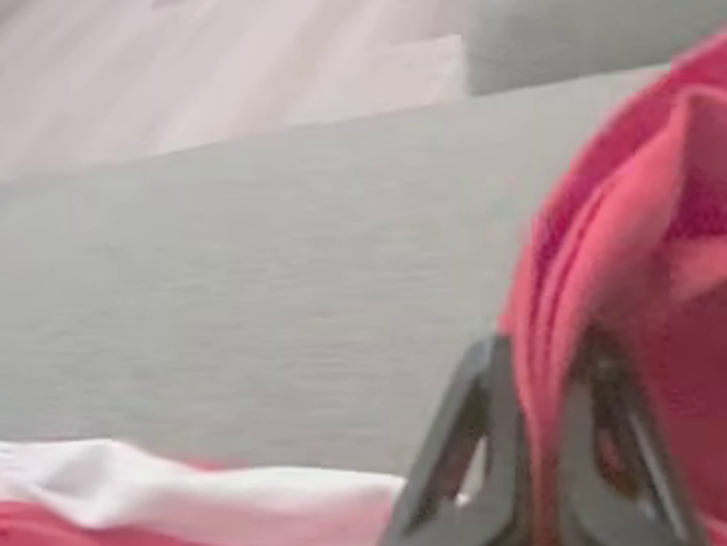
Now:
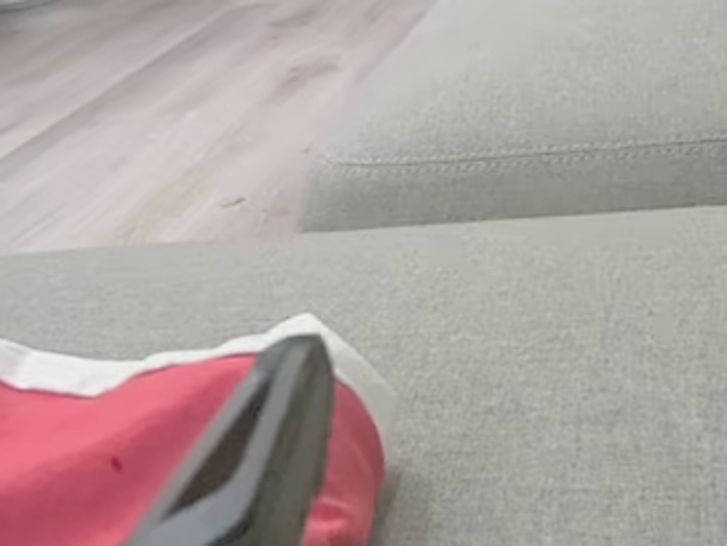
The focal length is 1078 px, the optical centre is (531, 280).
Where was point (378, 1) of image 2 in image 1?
out of view
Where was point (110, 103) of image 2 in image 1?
out of view
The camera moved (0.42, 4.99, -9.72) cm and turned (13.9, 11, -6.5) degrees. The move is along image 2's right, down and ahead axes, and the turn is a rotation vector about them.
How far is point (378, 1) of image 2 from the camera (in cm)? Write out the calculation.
Match in image 1: out of view, so can't triangulate
Depth ≈ 274.3 cm
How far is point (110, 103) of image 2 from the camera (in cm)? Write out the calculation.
Match in image 1: out of view, so can't triangulate
Depth ≈ 219.3 cm
